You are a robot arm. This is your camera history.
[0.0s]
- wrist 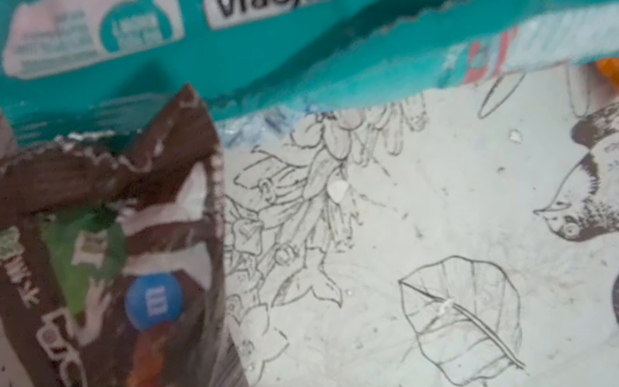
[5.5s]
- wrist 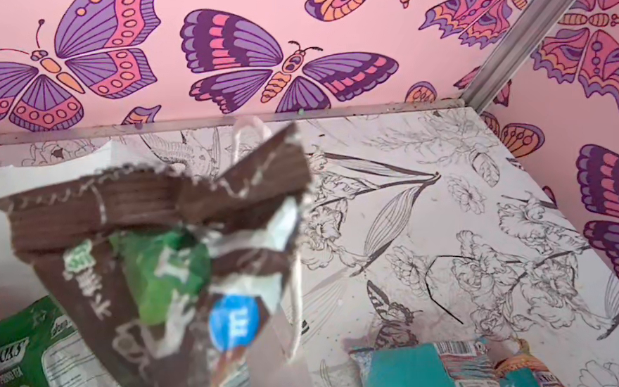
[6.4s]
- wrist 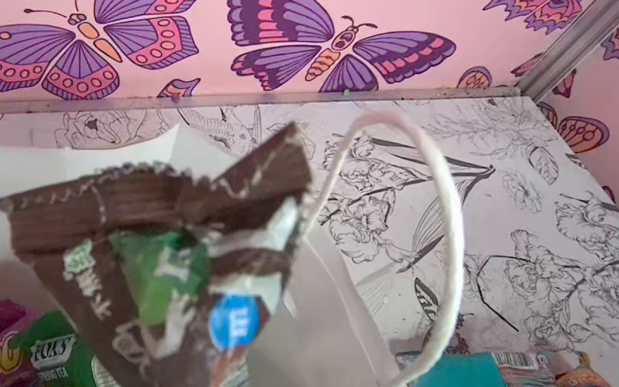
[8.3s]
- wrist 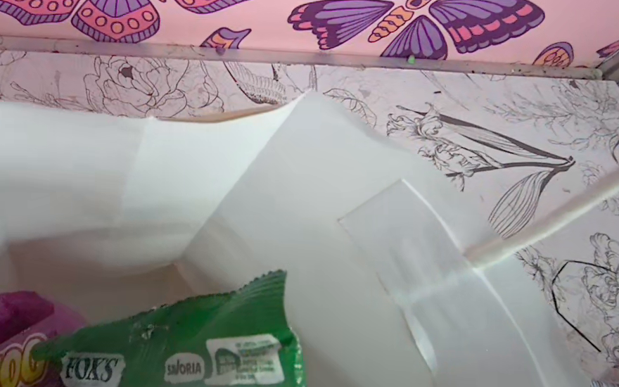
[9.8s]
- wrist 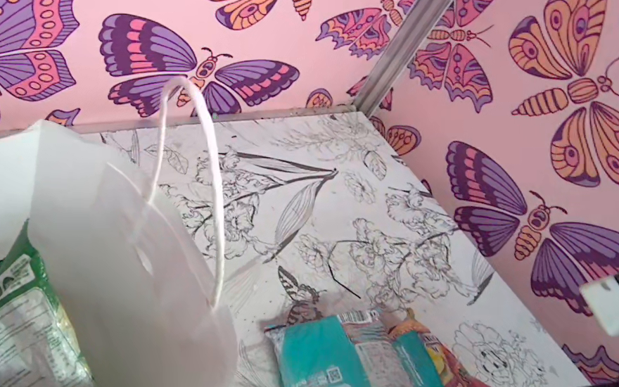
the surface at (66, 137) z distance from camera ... 241mm.
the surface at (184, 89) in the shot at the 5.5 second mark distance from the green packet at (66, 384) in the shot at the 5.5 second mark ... 465mm.
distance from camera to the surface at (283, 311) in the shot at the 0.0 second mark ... 122mm.
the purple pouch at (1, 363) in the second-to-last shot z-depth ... 193mm.
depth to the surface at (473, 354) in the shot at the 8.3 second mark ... 183mm.
